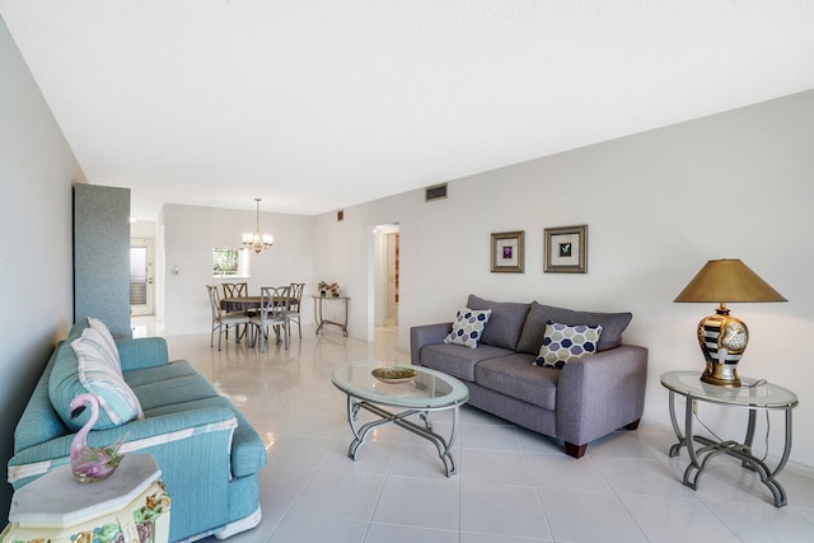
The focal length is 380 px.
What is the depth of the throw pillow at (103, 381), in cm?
153.1
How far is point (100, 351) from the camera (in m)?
2.188
